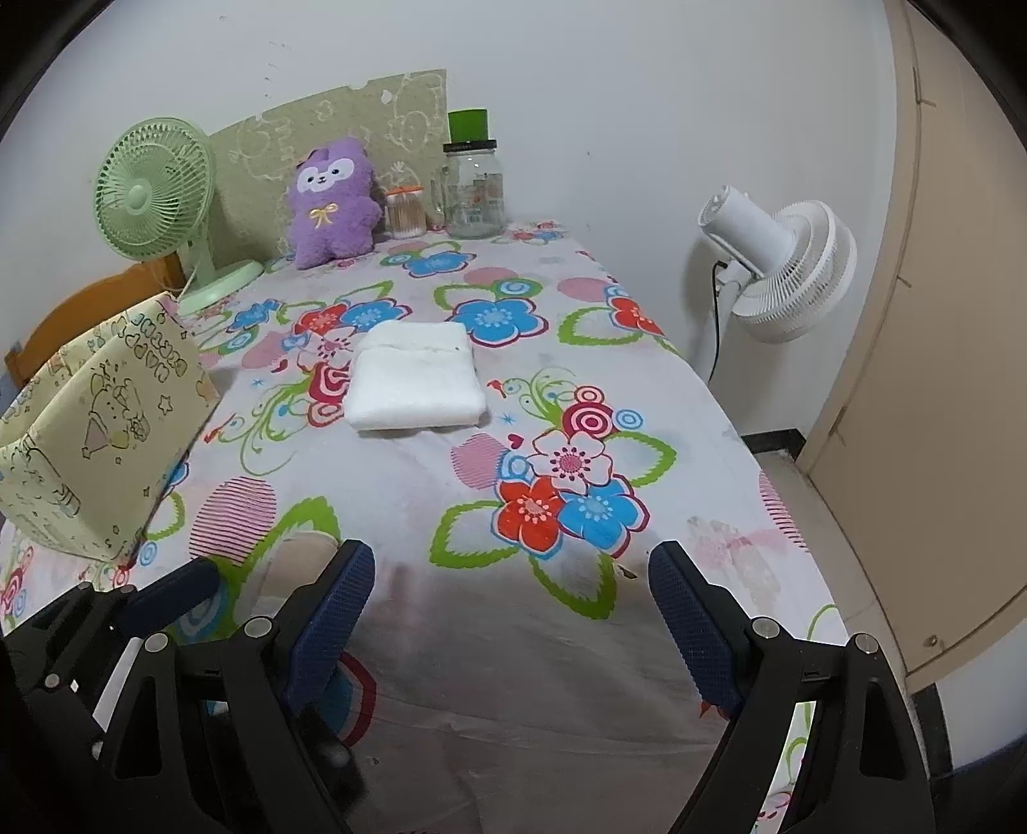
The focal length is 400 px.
**Question:** Scanning the image from left to right, is the white floor fan passed before the fuzzy purple plush?
**Answer:** no

**Question:** If the aim is to nudge the white floor fan so it ends up further from the fuzzy purple plush, should the gripper contact the white floor fan on its left or right side from the camera's perspective?
**Answer:** left

